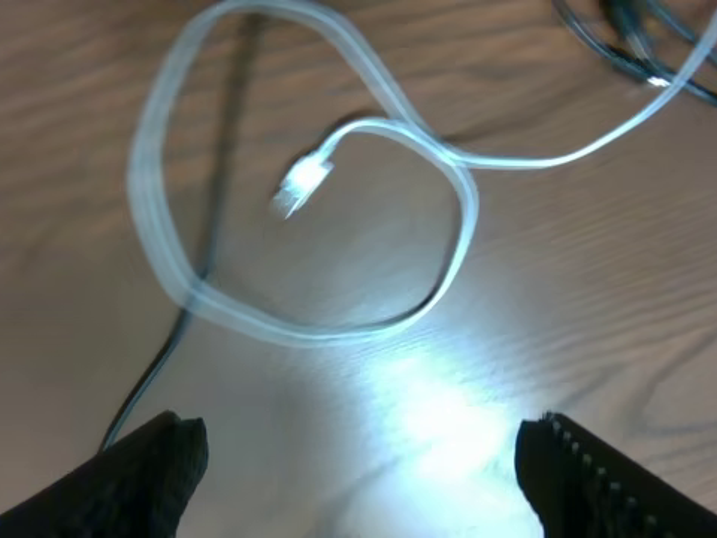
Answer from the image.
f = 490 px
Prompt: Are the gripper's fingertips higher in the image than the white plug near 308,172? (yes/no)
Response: no

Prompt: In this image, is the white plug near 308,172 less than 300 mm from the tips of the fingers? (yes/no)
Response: yes

